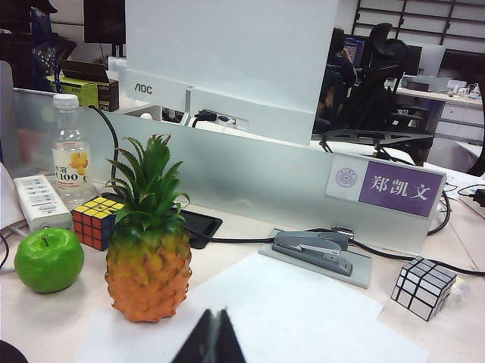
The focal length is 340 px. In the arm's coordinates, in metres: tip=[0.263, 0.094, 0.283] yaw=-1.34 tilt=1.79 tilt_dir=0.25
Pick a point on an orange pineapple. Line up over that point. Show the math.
Orange pineapple: pixel (148, 272)
Spot straight below the gripper: below the picture
Offset right in the picture: about -0.088 m
Offset up in the picture: about 0.249 m
Picture right, in the arm's axes = (cos(yaw), sin(yaw)) = (cos(-1.34), sin(-1.34)) = (0.229, -0.973)
Picture up, in the arm's axes = (-sin(yaw), cos(yaw)) = (0.973, 0.229)
Move = offset right * picture right + offset up * picture up = -0.088 * (0.229, -0.973) + 0.249 * (0.973, 0.229) = (0.222, 0.143) m
New position = tip + move = (0.263, 0.094) + (0.222, 0.143) = (0.485, 0.237) m
Length of the move = sqrt(0.222^2 + 0.143^2) = 0.264 m
Lined up already (within 0.02 m)? 0.264 >= 0.02, so no
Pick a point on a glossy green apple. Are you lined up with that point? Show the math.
Glossy green apple: pixel (49, 257)
Spot straight below the gripper: below the picture
Offset right in the picture: about -0.219 m
Offset up in the picture: about 0.285 m
Picture right, in the arm's axes = (cos(yaw), sin(yaw)) = (cos(-1.34), sin(-1.34)) = (0.229, -0.973)
Picture up, in the arm's axes = (-sin(yaw), cos(yaw)) = (0.973, 0.229)
Move = offset right * picture right + offset up * picture up = -0.219 * (0.229, -0.973) + 0.285 * (0.973, 0.229) = (0.227, 0.278) m
New position = tip + move = (0.263, 0.094) + (0.227, 0.278) = (0.490, 0.372) m
Length of the move = sqrt(0.227^2 + 0.278^2) = 0.359 m
Lined up (within 0.02 m)? 0.359 >= 0.02, so no
